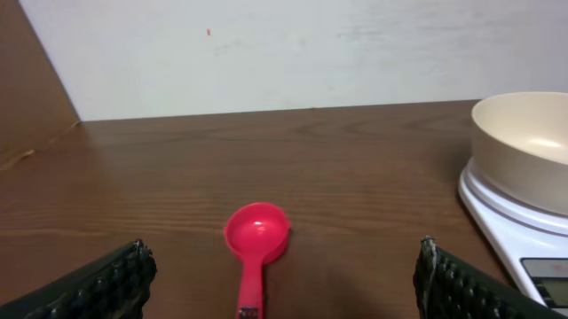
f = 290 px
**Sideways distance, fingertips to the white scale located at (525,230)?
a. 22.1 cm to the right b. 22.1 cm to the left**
a. 22.1 cm to the right

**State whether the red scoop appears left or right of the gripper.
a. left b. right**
a. left

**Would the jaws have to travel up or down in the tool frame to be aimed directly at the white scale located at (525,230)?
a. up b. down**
b. down

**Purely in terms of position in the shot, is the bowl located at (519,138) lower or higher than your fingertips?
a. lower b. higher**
b. higher

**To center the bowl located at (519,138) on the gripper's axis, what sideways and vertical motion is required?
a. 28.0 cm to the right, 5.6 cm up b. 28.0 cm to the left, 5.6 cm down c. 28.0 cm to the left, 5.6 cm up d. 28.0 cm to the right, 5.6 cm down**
d. 28.0 cm to the right, 5.6 cm down

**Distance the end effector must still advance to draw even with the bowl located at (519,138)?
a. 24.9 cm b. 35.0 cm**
a. 24.9 cm

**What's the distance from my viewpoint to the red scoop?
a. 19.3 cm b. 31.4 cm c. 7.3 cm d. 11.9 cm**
b. 31.4 cm

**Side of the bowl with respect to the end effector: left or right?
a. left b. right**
b. right

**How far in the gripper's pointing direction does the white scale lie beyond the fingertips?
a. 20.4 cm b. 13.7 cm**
b. 13.7 cm

